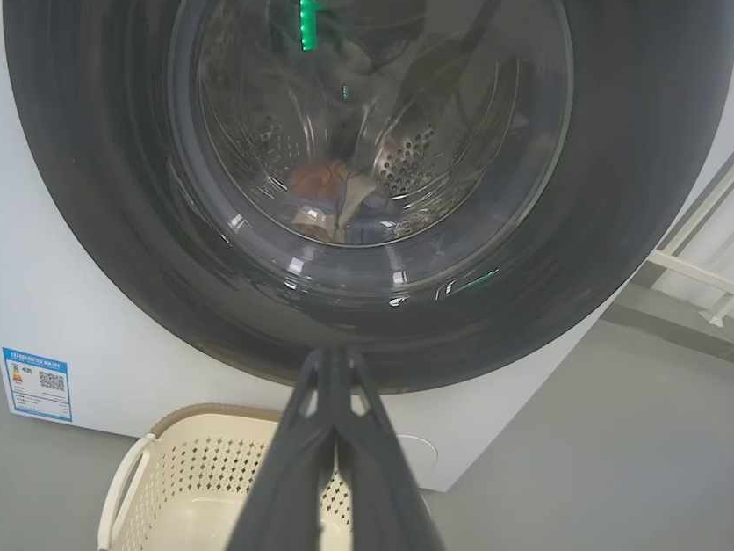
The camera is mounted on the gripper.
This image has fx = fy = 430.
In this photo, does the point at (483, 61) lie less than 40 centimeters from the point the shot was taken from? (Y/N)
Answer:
Y.
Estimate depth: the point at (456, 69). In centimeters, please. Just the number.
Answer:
32.1
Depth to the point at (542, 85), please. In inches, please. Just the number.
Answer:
11.7
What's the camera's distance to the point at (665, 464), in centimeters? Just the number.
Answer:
85.1
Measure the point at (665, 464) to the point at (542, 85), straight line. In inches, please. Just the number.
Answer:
34.8
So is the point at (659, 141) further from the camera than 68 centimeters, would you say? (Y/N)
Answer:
N.
